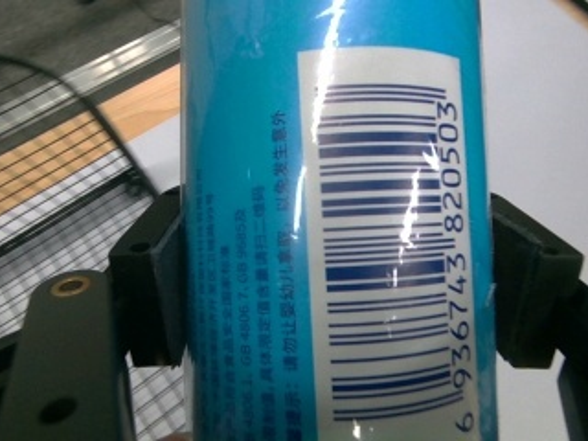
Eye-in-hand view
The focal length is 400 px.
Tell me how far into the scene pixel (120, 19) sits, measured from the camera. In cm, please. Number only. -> 119.3
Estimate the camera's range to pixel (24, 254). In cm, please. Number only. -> 29.7
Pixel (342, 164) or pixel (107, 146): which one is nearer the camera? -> pixel (342, 164)
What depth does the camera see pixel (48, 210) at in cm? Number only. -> 30.3
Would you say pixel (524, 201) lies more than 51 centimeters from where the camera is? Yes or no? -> no
